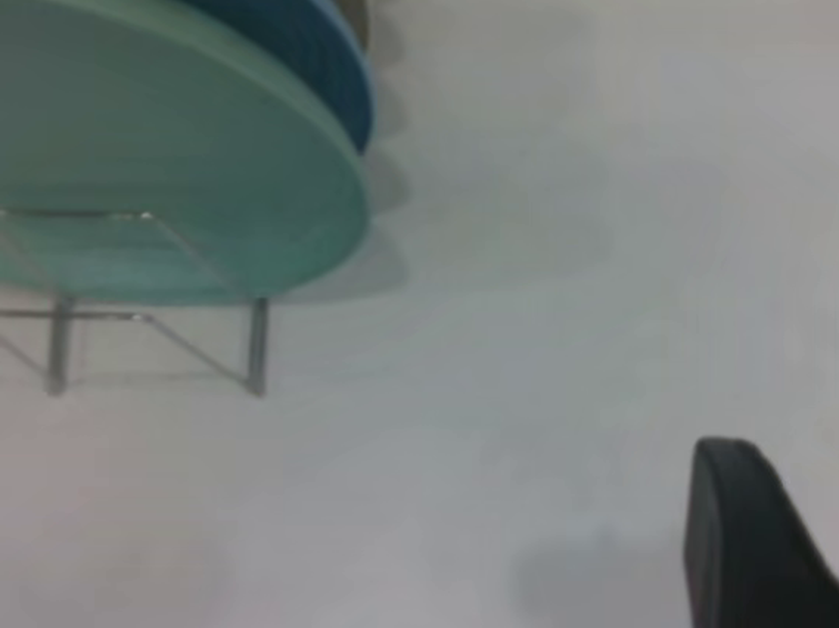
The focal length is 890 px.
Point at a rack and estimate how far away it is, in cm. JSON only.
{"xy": [64, 314], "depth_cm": 39.4}
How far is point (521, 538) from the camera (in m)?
0.367
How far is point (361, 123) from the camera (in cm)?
32.3
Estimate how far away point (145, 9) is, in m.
0.232
